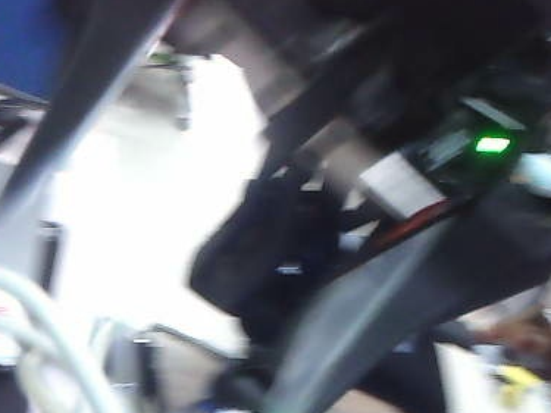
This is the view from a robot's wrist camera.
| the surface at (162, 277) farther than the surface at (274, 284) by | 0.6 m |
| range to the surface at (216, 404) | 0.5 m |
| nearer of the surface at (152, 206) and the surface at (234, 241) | the surface at (234, 241) |
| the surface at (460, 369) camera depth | 2.5 m |
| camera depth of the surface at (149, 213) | 2.2 m |
